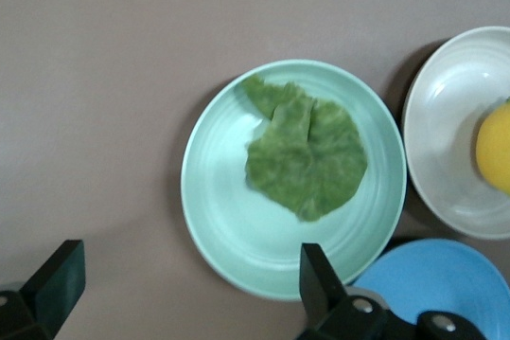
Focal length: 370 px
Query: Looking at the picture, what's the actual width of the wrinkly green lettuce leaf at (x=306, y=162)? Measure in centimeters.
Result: About 10.2 centimeters
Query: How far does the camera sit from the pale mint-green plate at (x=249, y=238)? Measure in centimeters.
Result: About 30.9 centimeters
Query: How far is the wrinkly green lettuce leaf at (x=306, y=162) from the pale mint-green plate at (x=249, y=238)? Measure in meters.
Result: About 0.080 meters
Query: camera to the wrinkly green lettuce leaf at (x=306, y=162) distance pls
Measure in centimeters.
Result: About 30.9 centimeters
